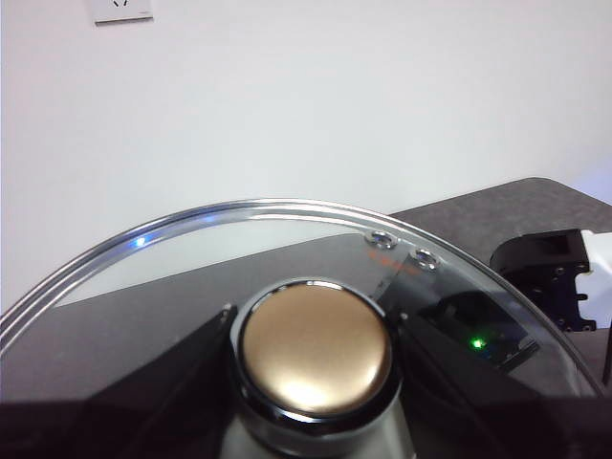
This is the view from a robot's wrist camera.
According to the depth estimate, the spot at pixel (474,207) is one hundred six centimetres from the camera.
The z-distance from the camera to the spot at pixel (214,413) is ten centimetres.
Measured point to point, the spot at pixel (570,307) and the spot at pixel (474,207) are seventy-eight centimetres apart.
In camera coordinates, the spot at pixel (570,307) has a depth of thirty-two centimetres.
